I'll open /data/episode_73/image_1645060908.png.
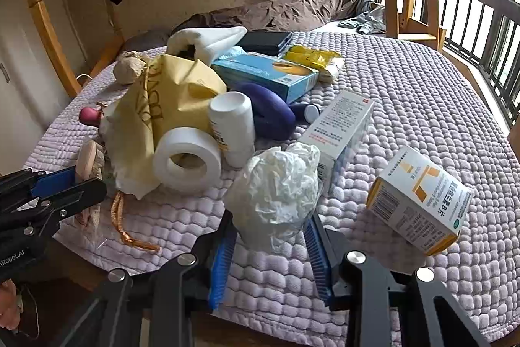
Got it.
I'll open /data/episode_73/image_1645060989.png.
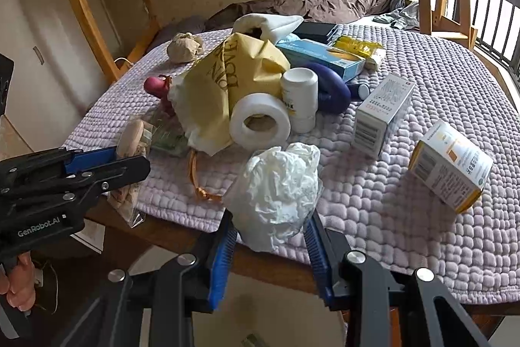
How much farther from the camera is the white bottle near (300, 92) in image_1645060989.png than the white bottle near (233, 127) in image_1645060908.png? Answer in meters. 0.026 m
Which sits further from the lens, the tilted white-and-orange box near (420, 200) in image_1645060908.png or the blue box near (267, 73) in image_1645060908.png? The blue box
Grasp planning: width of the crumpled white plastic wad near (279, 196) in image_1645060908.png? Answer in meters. 0.033 m
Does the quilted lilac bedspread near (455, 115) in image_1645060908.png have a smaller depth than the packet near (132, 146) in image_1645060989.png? No
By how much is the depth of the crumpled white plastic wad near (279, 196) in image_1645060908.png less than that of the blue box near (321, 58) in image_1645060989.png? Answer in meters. 0.125 m
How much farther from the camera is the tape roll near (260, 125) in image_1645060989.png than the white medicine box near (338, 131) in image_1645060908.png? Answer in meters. 0.063 m
